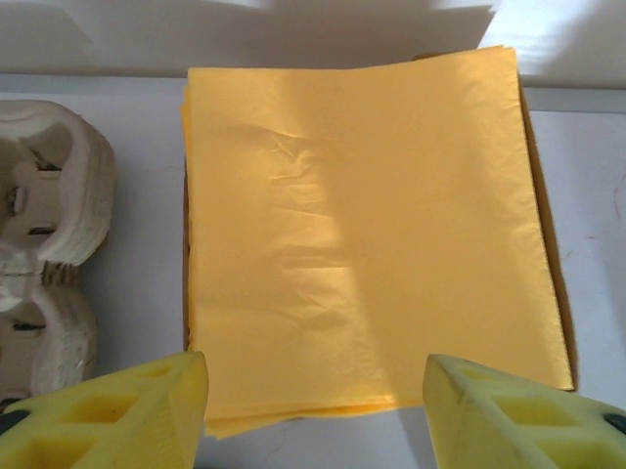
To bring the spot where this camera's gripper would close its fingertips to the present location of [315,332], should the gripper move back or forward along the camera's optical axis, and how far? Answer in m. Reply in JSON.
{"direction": "forward", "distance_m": 0.117}

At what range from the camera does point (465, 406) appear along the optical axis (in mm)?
71

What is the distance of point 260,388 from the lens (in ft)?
0.66

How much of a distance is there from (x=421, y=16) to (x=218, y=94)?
145mm

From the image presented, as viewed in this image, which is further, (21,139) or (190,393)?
(21,139)

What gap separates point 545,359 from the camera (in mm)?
201

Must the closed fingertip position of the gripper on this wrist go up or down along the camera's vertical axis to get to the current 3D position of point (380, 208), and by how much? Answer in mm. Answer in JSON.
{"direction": "up", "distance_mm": 49}

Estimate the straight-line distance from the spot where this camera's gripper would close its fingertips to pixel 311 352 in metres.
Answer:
0.12

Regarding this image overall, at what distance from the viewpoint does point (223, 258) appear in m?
0.22

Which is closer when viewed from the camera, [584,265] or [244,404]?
[244,404]

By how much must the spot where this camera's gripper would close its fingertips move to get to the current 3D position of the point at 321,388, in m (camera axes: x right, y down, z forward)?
(0.004, 0.048, 0.110)

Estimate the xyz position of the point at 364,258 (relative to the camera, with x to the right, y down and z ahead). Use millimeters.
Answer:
(30, 14, 220)

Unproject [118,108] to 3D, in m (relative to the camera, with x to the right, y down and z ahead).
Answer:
(-0.156, -0.102, 0.310)

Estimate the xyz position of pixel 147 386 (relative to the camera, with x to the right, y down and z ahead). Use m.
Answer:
(-0.031, 0.029, 0.073)

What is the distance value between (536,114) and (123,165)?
323 mm

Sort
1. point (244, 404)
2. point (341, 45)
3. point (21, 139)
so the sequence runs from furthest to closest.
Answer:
point (341, 45)
point (21, 139)
point (244, 404)

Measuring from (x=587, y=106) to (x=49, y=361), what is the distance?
0.41 m

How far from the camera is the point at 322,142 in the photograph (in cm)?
23.2

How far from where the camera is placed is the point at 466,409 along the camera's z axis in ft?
0.23

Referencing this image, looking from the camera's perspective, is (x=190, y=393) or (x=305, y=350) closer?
(x=190, y=393)

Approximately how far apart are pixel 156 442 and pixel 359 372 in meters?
0.15

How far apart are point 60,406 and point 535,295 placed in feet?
0.72

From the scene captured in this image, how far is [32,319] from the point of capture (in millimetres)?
235

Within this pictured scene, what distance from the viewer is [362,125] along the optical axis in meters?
0.23

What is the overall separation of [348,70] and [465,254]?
132mm

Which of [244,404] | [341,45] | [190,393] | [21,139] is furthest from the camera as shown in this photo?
[341,45]

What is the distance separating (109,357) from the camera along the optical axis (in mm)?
268
